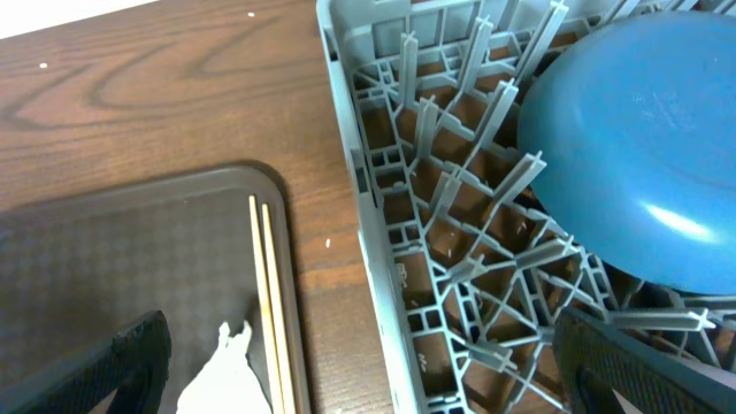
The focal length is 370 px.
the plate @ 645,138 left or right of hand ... right
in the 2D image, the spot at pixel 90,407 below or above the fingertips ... below
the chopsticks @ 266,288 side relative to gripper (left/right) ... left
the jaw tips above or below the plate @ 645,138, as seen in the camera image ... below
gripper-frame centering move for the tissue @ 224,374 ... left 4.3 inches, down 6.6 inches
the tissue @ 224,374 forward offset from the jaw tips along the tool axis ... 5.3 inches
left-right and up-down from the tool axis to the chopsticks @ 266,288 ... left 3.2 inches, down 4.5 inches
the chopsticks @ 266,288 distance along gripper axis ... 6.8 inches
